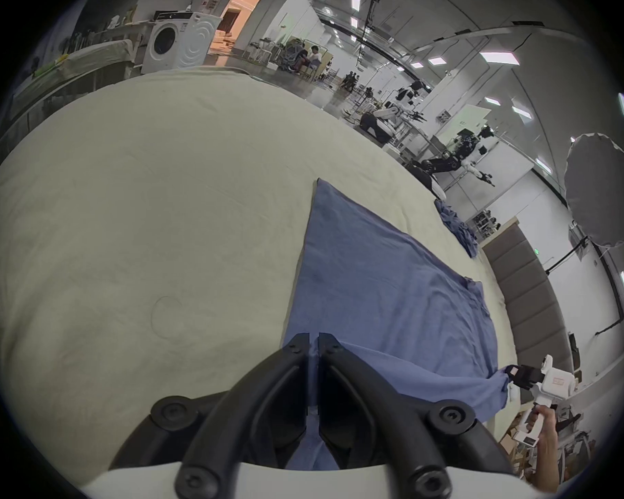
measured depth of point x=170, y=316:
10.6 centimetres
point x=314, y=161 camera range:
33.5 centimetres
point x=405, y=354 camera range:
17.5 centimetres
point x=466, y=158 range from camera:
176.7 centimetres
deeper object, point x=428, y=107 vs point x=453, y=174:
Point x=428, y=107
